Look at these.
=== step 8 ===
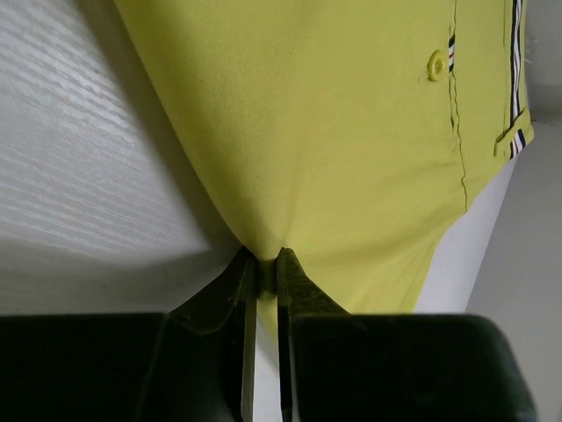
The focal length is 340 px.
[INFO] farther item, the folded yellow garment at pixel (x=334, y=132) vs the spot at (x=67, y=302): folded yellow garment at pixel (x=334, y=132)
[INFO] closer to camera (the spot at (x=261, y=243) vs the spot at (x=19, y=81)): spot at (x=19, y=81)
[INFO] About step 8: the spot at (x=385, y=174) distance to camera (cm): 19.1
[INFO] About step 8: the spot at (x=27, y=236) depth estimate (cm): 9.2
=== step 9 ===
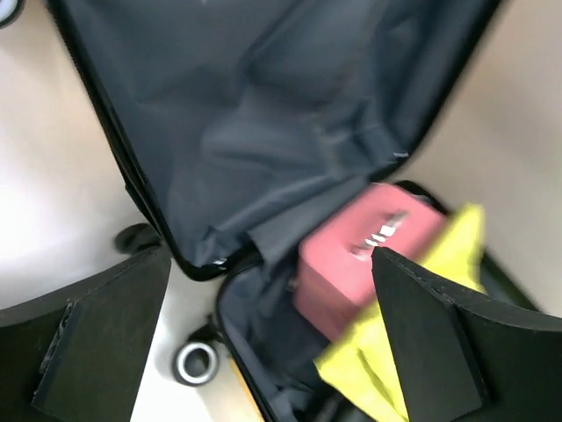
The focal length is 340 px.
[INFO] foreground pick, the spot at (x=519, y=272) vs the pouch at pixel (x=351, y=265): pouch at pixel (x=351, y=265)
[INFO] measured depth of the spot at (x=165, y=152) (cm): 31.3
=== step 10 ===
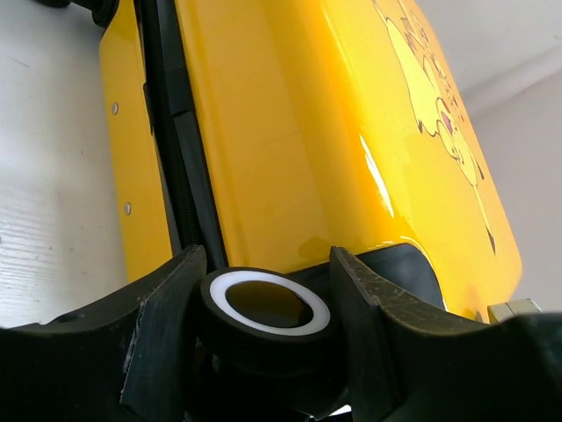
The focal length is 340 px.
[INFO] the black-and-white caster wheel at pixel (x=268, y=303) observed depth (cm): 13.4
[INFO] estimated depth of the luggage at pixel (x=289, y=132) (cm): 18.5
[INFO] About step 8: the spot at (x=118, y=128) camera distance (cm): 10.2
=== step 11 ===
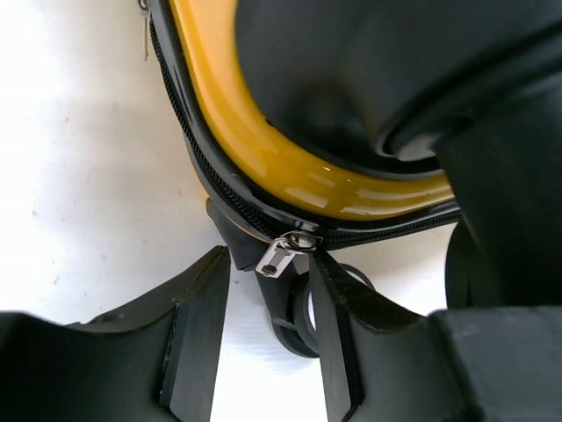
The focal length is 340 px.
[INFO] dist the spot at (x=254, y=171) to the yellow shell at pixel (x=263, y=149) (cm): 1.0
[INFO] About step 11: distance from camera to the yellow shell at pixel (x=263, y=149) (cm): 11.1
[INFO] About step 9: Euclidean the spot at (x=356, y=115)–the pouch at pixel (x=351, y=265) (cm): 21.2
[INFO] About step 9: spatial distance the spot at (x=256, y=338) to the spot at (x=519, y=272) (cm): 47.3
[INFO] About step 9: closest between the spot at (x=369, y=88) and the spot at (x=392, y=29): spot at (x=392, y=29)
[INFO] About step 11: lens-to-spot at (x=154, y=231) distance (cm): 22.1
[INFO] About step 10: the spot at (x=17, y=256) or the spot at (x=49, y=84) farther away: spot at (x=49, y=84)
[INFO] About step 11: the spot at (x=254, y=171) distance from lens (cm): 11.7
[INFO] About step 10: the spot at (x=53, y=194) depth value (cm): 25.5
